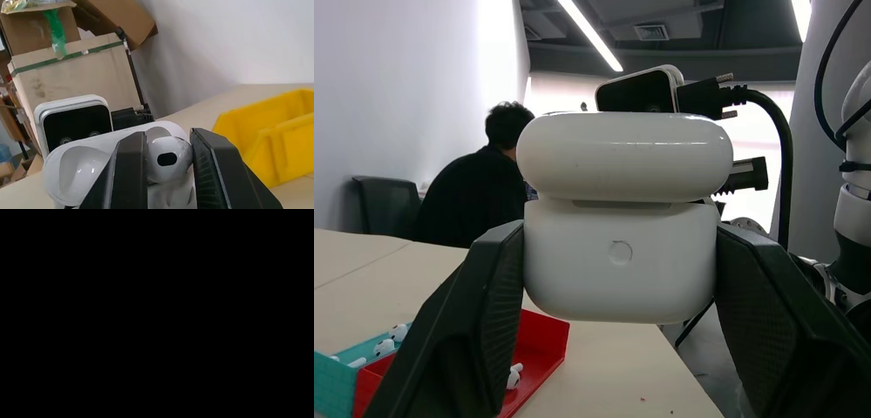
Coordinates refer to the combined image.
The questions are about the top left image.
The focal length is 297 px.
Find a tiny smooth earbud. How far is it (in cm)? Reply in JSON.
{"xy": [167, 159], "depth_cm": 9.2}
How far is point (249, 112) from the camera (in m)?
0.48
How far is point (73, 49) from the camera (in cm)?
101.7
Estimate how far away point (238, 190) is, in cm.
6.5
